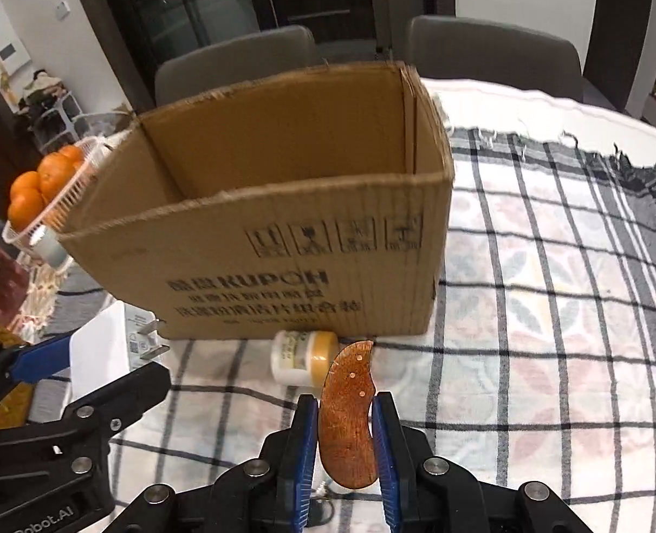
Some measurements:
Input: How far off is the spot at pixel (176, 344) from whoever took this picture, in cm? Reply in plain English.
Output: 27.9cm from the camera.
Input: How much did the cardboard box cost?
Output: I can't tell its price from the photo.
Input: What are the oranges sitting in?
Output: They're in a white basket to the left of the cardboard box.
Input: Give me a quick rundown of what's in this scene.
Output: A table with a checked cloth holds an open cardboard box, a small white bottle with a yellowish cap and a basket of oranges. In front, black gripper jaws hold a curved reddish-brown piece, and another black gripper at the left has a white plug adapter. Dark chairs stand behind the table.
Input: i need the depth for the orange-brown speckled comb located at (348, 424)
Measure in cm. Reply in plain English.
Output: 10.8cm, roughly.
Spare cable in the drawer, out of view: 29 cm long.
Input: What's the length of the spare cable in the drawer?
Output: The spare cable is noted as 29 cm long.
